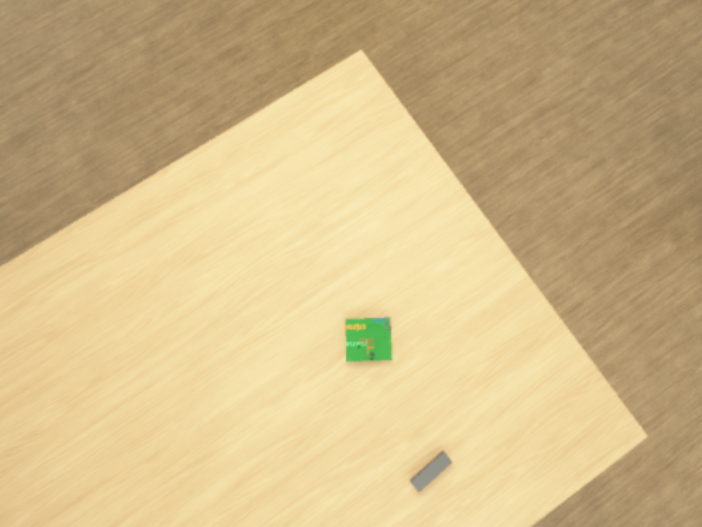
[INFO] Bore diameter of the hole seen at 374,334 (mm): 29
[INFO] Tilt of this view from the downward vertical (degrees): 10
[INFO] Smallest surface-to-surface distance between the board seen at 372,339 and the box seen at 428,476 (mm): 136
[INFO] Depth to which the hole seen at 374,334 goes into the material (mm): 3
